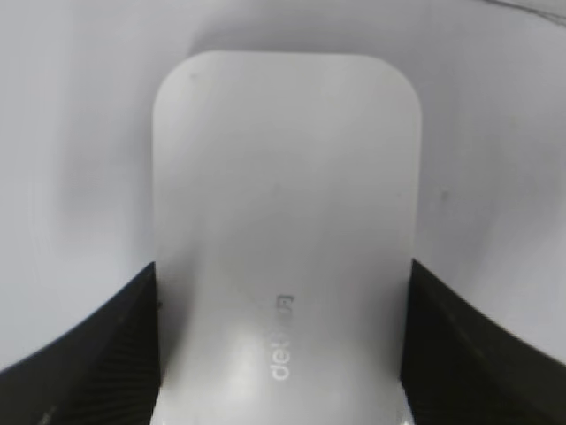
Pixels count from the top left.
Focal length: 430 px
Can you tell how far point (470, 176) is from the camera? 14.1 cm
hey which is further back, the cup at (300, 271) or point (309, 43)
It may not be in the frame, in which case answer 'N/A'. N/A
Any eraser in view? yes
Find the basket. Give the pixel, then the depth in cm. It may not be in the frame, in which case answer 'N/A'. N/A
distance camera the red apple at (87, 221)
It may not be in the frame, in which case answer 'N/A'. N/A
